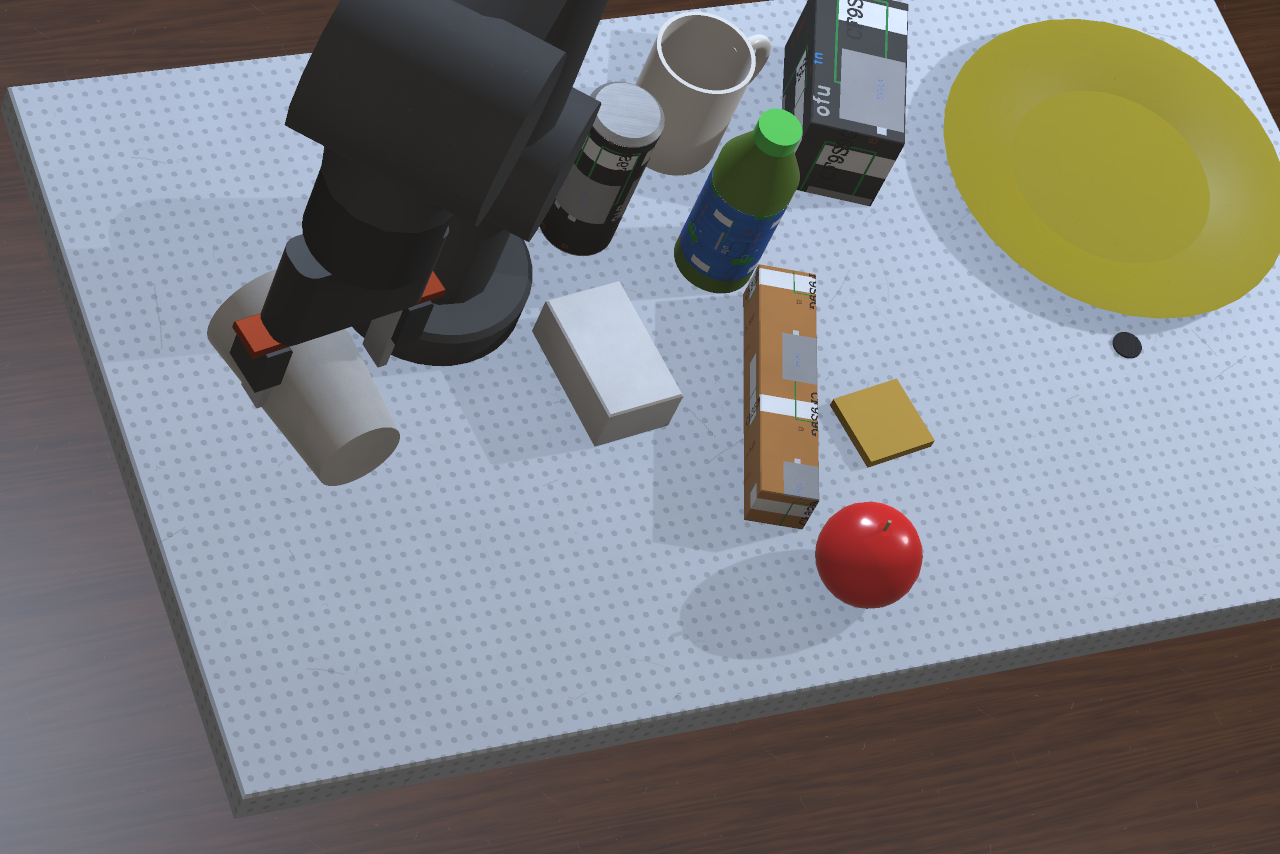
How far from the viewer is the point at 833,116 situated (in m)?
2.835

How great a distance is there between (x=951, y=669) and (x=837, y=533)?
12.7 centimetres

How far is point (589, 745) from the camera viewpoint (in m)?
2.621

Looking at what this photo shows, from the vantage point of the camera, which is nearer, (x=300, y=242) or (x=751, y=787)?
(x=300, y=242)

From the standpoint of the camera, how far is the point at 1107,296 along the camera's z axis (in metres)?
2.897

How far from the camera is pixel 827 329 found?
283.0cm

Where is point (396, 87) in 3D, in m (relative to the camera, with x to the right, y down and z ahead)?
(-0.122, -0.170, 2.066)

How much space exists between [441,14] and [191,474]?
2.039ft

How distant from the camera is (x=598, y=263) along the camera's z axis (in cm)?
280.6

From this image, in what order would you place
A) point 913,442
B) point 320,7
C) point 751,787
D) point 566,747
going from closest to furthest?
point 566,747 < point 913,442 < point 751,787 < point 320,7

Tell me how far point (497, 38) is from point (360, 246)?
0.149 metres

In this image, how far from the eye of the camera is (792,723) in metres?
3.739

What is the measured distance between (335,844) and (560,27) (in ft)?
4.162

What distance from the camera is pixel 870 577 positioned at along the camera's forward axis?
2.664m

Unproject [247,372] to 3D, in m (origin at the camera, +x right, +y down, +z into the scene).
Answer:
(-0.214, -0.030, 2.254)

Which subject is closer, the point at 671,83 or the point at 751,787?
the point at 671,83

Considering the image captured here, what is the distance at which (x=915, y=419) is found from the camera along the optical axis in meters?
2.799
